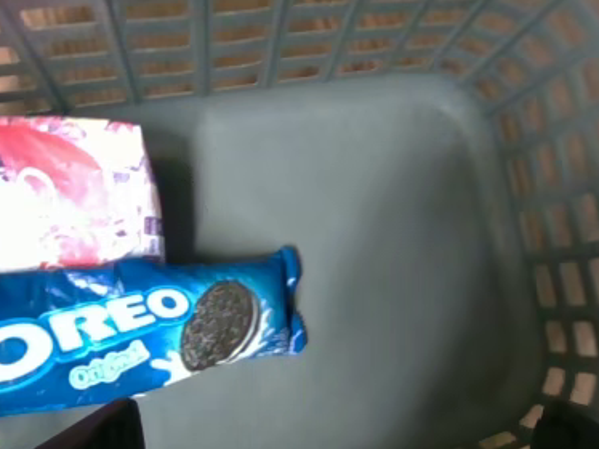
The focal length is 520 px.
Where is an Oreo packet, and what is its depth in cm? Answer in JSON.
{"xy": [20, 342], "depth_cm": 20.3}
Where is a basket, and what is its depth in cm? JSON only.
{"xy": [546, 182], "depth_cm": 30.8}
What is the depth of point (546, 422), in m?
0.09
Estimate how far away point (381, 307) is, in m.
0.32
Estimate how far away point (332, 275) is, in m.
0.31
